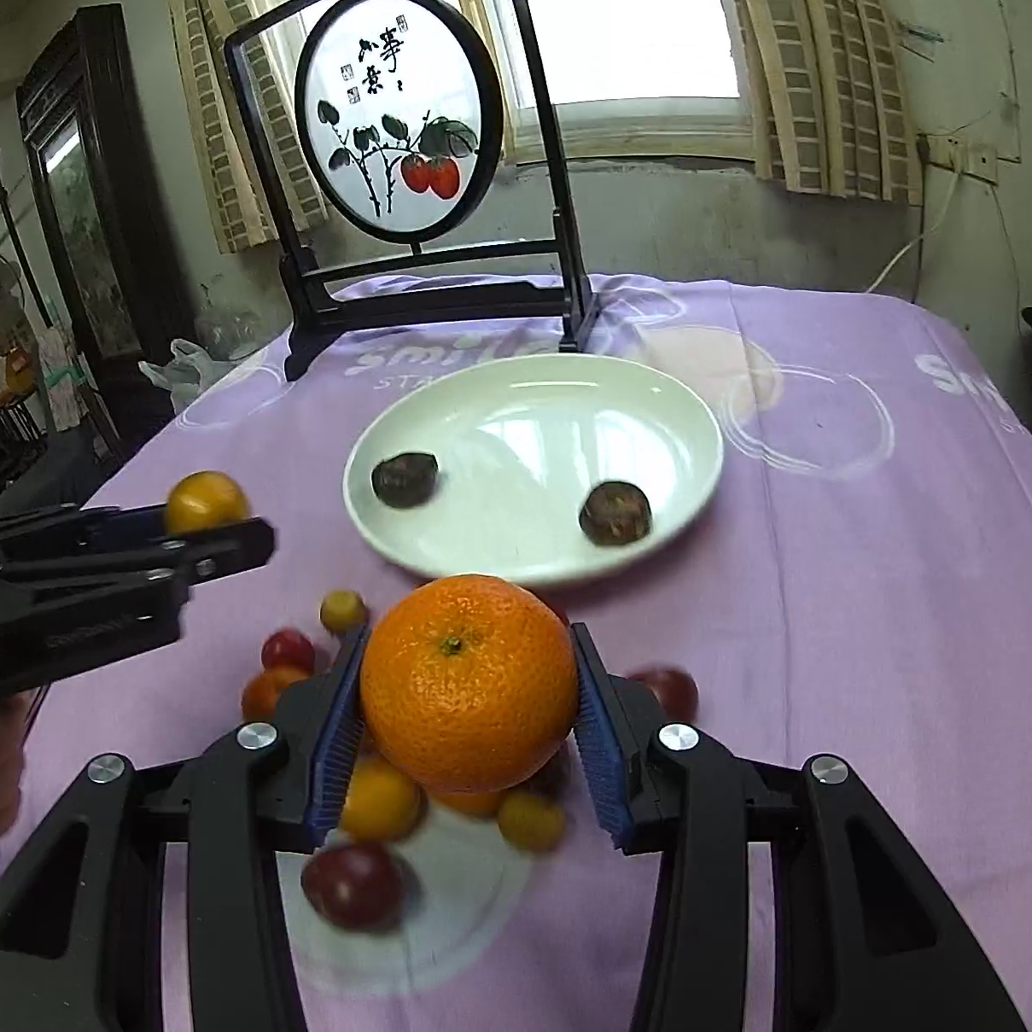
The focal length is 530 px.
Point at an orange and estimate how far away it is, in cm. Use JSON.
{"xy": [469, 671], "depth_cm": 8.8}
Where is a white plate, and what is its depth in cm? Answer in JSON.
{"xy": [521, 436], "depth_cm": 40.1}
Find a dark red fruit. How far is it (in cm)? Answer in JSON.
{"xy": [350, 883], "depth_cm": 15.4}
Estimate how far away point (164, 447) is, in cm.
52.8
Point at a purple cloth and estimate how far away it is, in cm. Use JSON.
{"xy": [886, 591], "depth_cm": 22.3}
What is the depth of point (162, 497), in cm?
45.7
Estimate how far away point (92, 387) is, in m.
1.564
